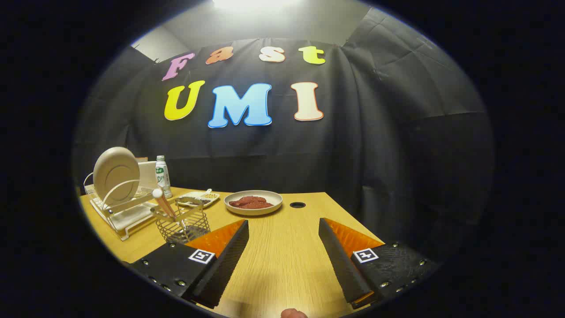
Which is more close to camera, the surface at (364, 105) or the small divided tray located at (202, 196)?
the small divided tray located at (202, 196)
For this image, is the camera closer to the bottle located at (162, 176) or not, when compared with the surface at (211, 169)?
yes
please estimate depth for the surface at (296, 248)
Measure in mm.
220 millimetres
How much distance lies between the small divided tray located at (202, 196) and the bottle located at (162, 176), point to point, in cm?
19.8 centimetres
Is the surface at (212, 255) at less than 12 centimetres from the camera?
yes
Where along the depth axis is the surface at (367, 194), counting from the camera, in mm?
653 millimetres
